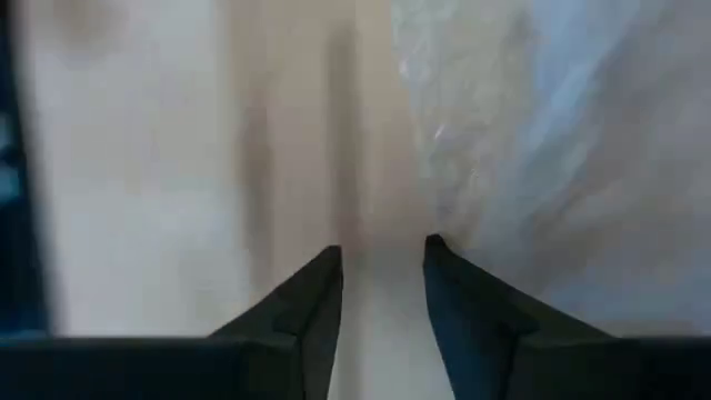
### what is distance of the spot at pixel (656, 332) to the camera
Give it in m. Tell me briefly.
Estimated at 0.080 m.

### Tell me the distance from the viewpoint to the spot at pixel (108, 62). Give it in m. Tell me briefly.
About 0.115 m.

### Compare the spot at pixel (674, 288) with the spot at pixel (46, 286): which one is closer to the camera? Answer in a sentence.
The nearer one is the spot at pixel (674, 288).

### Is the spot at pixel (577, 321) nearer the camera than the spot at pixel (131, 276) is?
Yes

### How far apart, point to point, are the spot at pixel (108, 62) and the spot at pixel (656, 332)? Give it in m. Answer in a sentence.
That's roughly 0.169 m.

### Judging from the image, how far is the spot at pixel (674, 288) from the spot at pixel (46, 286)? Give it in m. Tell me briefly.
About 0.203 m apart.

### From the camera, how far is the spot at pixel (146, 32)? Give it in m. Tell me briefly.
Close to 0.109 m.

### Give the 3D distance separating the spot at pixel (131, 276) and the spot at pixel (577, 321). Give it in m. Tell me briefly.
Just about 0.134 m.

